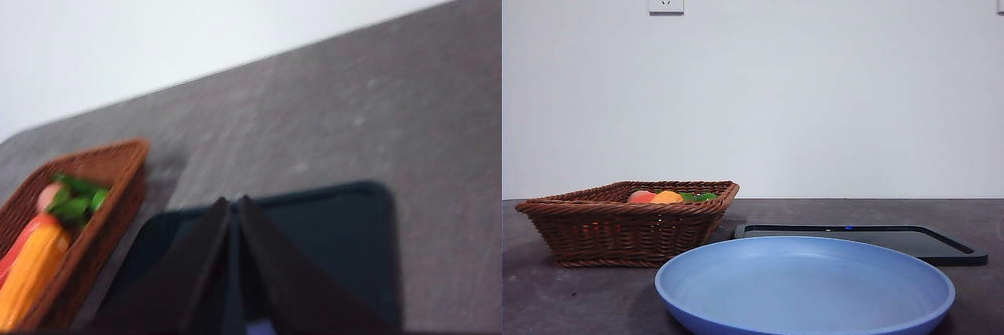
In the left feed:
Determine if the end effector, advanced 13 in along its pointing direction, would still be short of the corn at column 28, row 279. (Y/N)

N

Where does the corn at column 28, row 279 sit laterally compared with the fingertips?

For the corn at column 28, row 279: 19.4 cm to the left.

